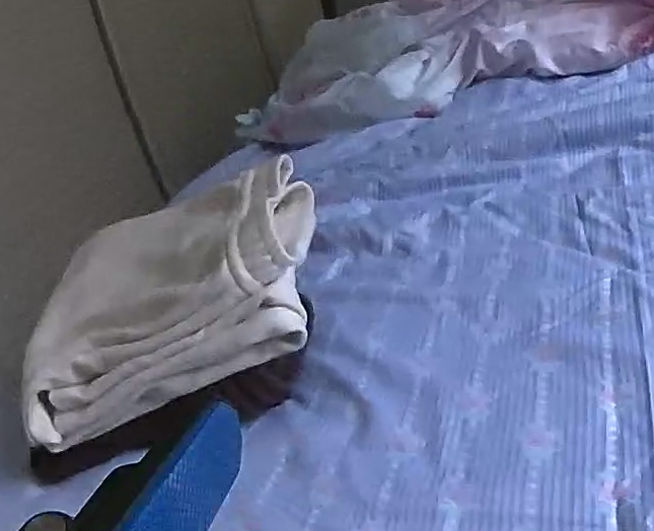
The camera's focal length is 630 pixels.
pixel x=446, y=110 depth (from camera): 36.4 in.
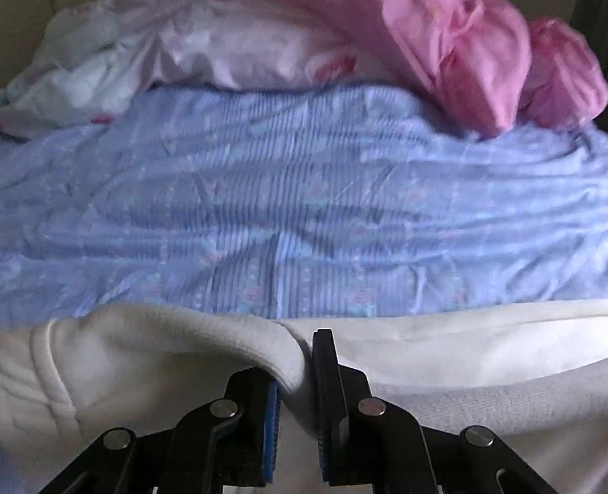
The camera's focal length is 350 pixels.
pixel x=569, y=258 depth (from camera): 13.9 in.
